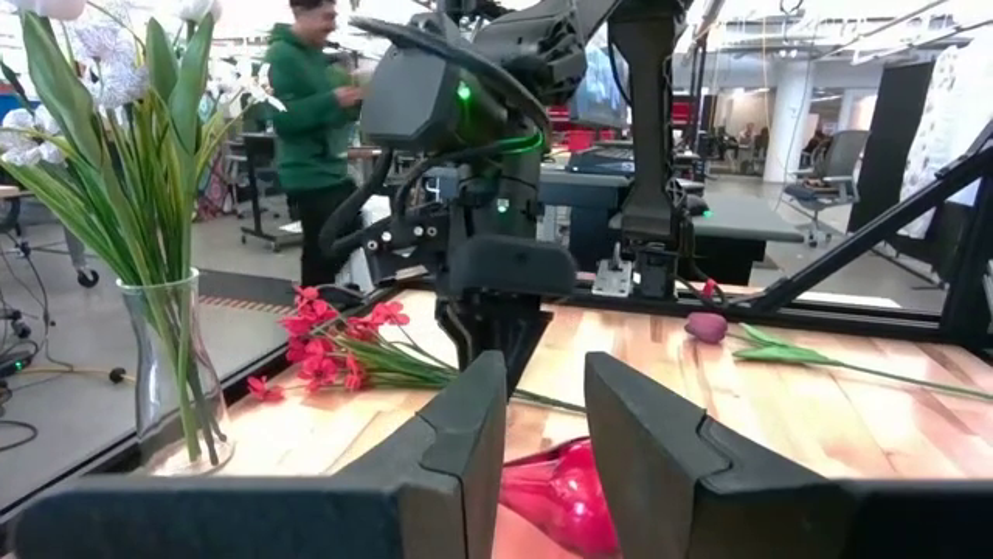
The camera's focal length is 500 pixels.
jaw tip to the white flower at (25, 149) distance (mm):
292
